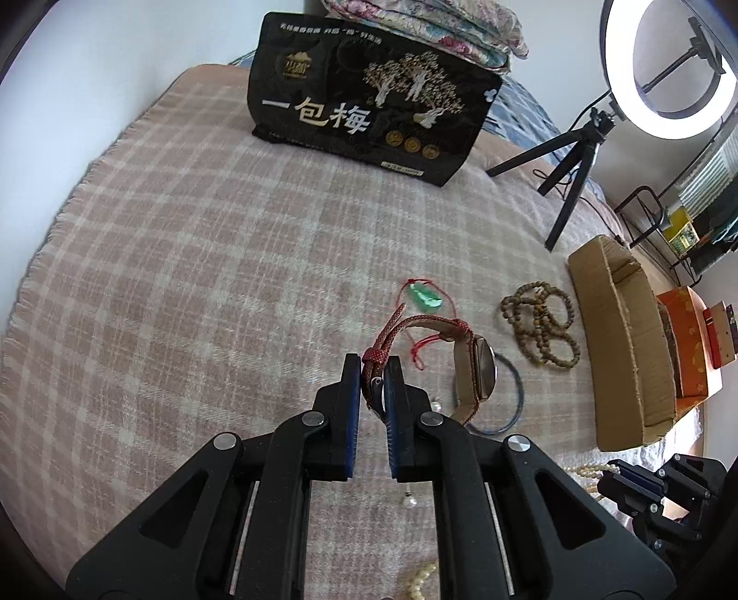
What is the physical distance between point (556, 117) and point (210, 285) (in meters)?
1.914

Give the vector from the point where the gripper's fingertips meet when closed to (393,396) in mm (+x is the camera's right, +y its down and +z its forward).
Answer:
(8, 1, -39)

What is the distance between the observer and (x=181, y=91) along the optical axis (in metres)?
0.272

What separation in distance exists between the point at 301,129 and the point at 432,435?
28.8cm

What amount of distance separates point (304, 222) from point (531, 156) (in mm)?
311

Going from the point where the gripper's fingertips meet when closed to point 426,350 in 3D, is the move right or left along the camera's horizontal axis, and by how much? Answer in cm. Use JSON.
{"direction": "right", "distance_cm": 4.3}

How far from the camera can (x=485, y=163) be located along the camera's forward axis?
36.9cm

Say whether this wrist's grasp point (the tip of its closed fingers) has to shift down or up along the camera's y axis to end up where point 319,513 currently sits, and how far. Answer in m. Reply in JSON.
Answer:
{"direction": "down", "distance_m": 0.106}

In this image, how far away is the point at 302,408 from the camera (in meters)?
0.164

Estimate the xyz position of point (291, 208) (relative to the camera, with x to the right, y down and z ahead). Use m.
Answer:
(-0.068, -0.071, 0.232)

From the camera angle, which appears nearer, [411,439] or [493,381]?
[411,439]

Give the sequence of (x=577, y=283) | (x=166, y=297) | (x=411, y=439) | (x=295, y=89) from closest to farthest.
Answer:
1. (x=411, y=439)
2. (x=166, y=297)
3. (x=295, y=89)
4. (x=577, y=283)

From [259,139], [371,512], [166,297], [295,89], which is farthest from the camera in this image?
[259,139]

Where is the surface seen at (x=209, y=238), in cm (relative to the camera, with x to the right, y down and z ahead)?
(-12.7, -4.1, 19.7)

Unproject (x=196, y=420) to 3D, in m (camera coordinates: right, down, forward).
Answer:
(-0.108, 0.081, 0.140)

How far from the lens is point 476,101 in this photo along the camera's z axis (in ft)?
0.705

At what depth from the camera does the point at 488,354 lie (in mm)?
120

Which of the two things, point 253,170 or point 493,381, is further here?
point 253,170

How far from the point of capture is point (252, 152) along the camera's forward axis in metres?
0.252

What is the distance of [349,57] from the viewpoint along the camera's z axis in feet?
0.635

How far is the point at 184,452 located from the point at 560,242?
18.66 inches

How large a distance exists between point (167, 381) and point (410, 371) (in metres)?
0.169

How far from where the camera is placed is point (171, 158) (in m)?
0.221

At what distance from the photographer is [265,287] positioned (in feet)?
0.637

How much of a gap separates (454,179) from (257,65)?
0.260 meters

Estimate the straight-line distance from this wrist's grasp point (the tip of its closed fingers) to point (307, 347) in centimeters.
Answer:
6.7

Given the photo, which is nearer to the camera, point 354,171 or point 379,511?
point 379,511
